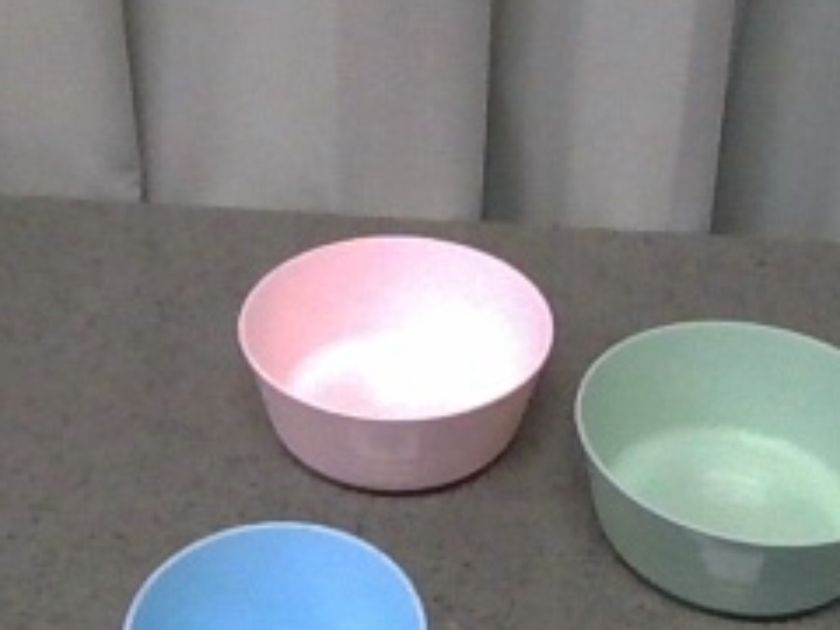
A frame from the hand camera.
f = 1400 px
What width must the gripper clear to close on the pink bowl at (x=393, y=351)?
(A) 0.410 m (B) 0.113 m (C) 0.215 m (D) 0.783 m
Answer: B
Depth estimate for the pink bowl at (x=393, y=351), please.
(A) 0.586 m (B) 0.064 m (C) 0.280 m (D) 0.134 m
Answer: A
